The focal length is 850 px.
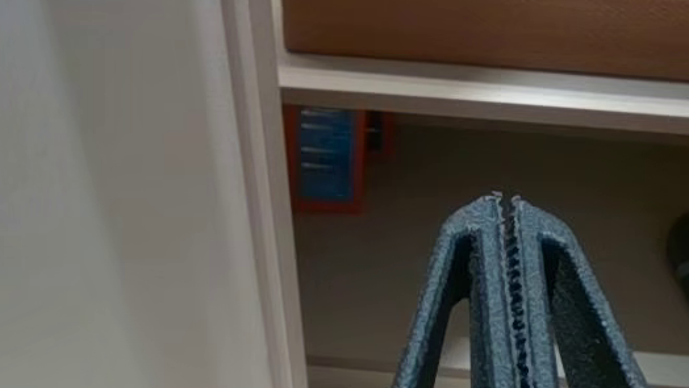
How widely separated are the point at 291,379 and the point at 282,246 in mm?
140

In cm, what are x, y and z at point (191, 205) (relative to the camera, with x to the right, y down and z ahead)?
(-10.6, 0.9, 60.5)

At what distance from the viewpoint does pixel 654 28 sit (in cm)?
73.0

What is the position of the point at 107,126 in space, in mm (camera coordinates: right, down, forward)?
(-155, -43, 579)

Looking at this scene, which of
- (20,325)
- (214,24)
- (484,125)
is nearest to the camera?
(214,24)

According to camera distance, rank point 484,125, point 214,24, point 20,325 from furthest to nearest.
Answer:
point 484,125
point 20,325
point 214,24

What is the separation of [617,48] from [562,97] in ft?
0.221

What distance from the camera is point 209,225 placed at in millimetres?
612

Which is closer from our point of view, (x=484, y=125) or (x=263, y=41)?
(x=263, y=41)

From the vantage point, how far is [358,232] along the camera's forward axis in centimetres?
115.4

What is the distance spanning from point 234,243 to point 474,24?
30.2 centimetres

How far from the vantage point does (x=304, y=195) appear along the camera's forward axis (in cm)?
118.4

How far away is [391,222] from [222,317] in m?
0.522

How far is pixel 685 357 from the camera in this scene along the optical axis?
0.968 meters

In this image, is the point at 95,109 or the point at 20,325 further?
the point at 20,325

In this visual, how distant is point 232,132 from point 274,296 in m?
0.152

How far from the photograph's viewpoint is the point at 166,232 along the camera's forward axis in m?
0.626

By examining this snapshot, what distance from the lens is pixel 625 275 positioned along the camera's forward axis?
1.072 m

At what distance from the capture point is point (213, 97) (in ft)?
1.788

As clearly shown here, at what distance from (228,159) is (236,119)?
3.3 cm

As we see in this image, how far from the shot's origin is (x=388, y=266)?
1.107 m

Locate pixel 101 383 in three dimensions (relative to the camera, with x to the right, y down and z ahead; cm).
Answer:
(-21.4, 16.8, 75.7)
